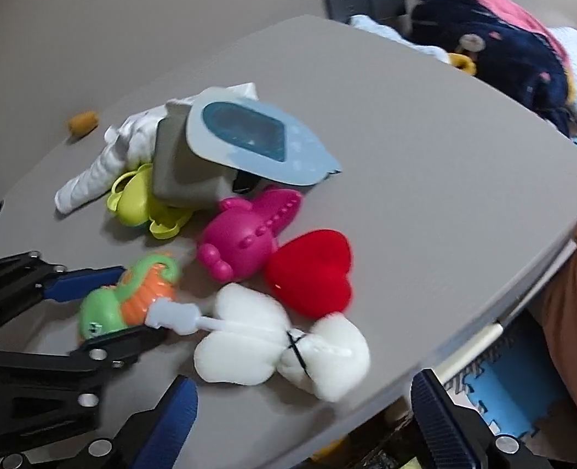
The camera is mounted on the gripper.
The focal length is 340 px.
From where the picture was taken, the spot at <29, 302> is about 160 mm away.
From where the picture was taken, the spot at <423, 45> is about 496 mm away.
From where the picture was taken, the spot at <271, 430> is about 142 mm away.
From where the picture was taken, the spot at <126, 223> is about 224 mm away.
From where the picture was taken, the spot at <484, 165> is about 210 mm away.
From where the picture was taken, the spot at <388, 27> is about 504 mm away.
